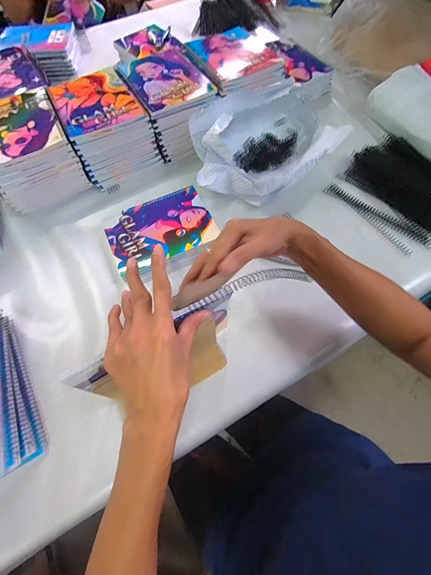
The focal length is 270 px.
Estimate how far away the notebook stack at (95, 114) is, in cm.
58.9
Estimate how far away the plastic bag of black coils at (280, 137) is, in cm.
57.0
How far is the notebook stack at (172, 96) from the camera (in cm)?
62.2
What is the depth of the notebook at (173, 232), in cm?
52.2
